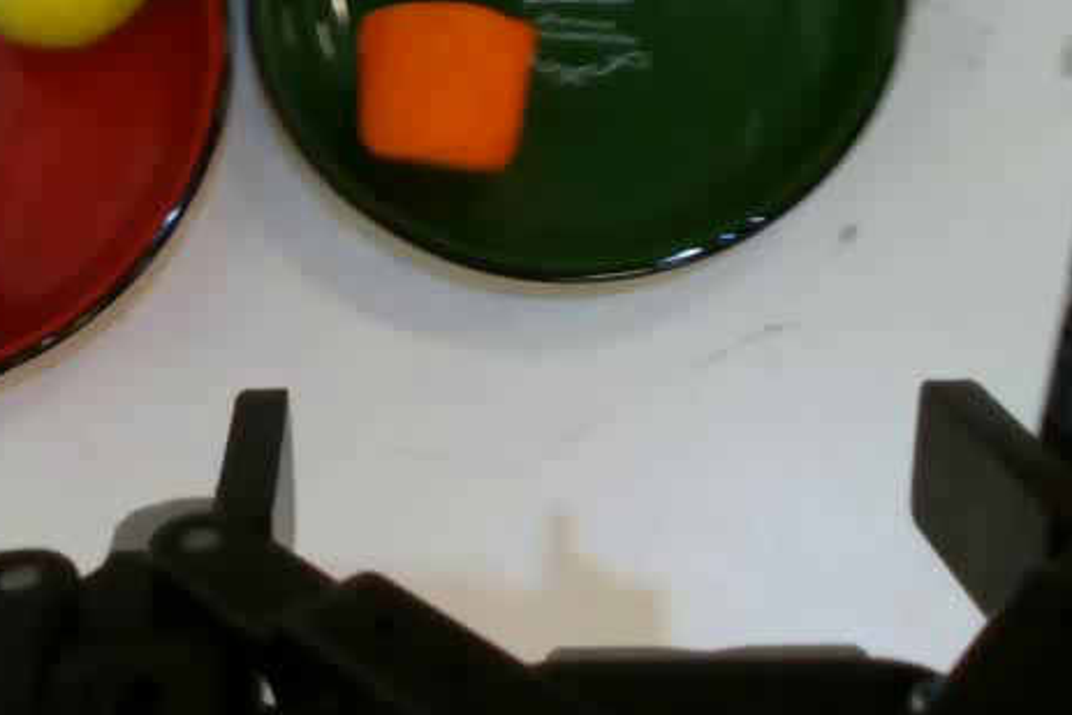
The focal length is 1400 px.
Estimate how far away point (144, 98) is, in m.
0.522
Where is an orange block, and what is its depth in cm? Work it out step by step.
Pixel: (443, 65)
Edges: (360, 70), (527, 96)
Apparent size = sqrt((527 - 360)^2 + (96 - 70)^2) = 169 px
Actual size: about 5.6 cm
Distance from the camera = focal length * actual size / apparent size = 1400 * 5.6 / 169 = 46.4 cm
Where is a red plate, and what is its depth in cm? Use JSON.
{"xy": [63, 158], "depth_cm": 52.0}
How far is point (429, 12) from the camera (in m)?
0.453
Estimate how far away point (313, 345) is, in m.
0.487
